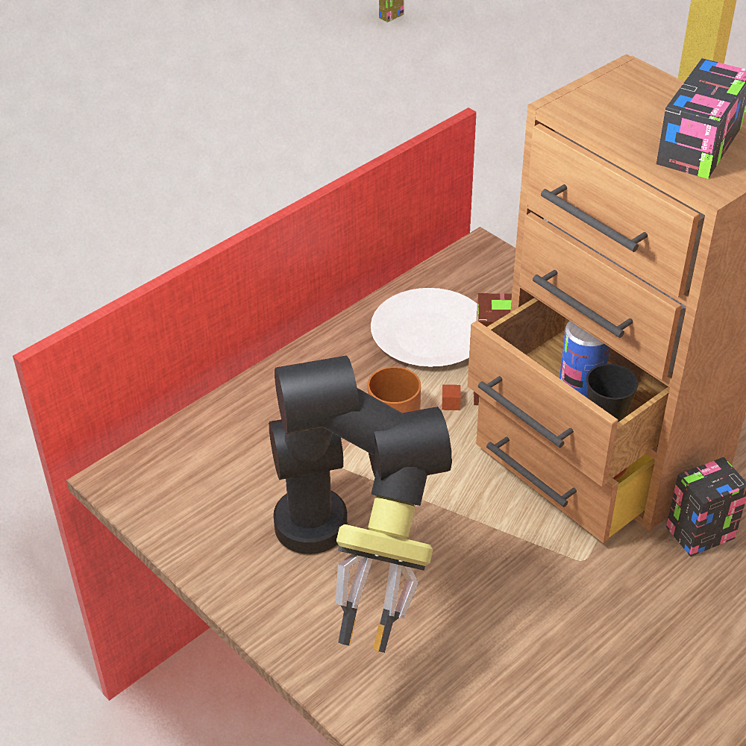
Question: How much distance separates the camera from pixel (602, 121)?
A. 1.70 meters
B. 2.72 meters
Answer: A

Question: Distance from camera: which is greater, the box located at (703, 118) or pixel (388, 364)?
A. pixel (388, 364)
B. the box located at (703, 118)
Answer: A

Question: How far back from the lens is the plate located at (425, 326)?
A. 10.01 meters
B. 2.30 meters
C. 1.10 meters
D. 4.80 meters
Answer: B

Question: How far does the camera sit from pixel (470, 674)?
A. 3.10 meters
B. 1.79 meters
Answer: B

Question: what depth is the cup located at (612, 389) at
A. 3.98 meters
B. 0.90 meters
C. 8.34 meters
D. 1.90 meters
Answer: D

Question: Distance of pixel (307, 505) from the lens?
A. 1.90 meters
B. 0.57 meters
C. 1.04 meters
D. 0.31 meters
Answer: A

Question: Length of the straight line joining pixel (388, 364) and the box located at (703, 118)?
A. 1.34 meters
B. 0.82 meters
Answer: B

